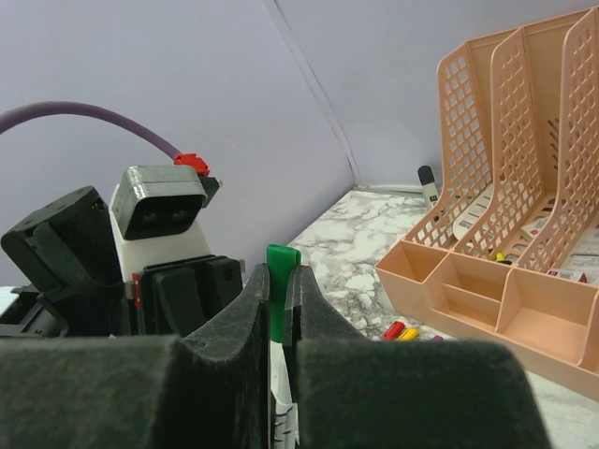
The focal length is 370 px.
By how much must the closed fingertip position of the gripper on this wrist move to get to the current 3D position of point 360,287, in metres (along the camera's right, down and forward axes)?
(0.108, 0.086, 0.477)

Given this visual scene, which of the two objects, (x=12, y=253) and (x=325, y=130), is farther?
(x=325, y=130)

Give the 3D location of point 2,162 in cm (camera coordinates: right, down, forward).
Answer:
(-46.8, -10.0, 57.1)

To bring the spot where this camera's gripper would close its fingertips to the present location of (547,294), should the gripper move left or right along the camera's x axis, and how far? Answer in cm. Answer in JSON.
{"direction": "right", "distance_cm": 27.1}

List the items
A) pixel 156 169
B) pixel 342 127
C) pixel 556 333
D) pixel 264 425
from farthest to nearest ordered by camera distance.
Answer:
1. pixel 342 127
2. pixel 556 333
3. pixel 156 169
4. pixel 264 425

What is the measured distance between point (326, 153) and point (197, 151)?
325 millimetres

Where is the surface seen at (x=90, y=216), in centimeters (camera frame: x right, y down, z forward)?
(-14.5, -0.7, 25.1)

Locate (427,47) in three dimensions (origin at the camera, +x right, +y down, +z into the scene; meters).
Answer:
(0.210, -0.299, 0.610)

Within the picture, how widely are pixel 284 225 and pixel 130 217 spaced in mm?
688

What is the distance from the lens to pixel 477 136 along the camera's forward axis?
0.604m

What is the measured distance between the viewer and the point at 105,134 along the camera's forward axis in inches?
25.47

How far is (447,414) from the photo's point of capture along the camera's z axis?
0.031m

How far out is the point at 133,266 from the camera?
0.215m

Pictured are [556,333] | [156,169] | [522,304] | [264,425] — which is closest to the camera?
[264,425]

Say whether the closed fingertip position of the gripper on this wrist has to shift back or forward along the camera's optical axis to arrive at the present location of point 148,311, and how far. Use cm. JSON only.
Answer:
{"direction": "forward", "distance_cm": 5.8}

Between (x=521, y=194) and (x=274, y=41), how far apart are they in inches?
22.96

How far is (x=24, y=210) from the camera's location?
23.54 inches

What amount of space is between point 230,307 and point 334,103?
83.1 cm

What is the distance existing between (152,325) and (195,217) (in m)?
0.067

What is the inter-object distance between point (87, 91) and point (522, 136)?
2.292 feet

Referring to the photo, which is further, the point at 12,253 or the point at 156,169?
the point at 12,253

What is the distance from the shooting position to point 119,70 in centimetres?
64.4

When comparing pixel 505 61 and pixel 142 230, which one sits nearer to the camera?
pixel 142 230

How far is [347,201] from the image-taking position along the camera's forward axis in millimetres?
905

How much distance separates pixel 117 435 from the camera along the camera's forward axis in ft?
0.097

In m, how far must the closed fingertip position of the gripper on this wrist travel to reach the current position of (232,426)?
0.095

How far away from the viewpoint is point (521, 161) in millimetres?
538
